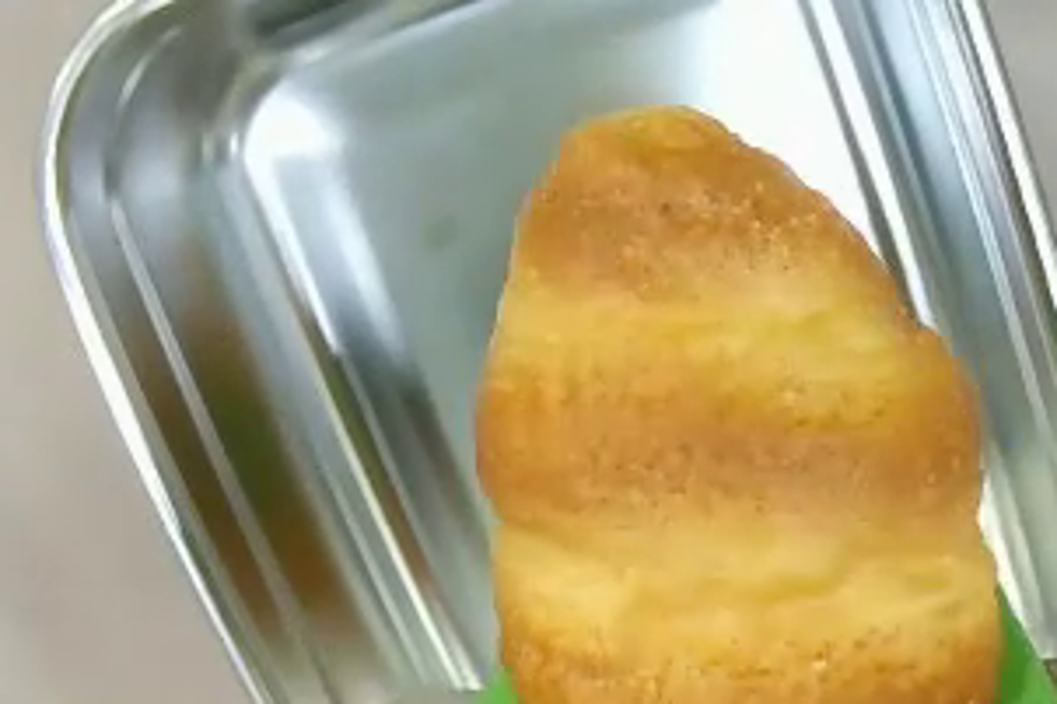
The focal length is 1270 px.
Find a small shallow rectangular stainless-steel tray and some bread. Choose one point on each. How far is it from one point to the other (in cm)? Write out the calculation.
Small shallow rectangular stainless-steel tray: pixel (302, 138), depth ≈ 20.9 cm
Bread: pixel (729, 453), depth ≈ 10.2 cm
Gap across the image ≈ 7.7 cm
Depth gap = 20.9 - 10.2 = 10.7 cm
Straight-line distance = √(gap across the image² + depth gap²) = √(7.7² + 10.7²) = 13.2 cm
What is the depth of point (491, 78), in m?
0.21
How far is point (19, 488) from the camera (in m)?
0.23
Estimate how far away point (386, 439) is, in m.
0.22
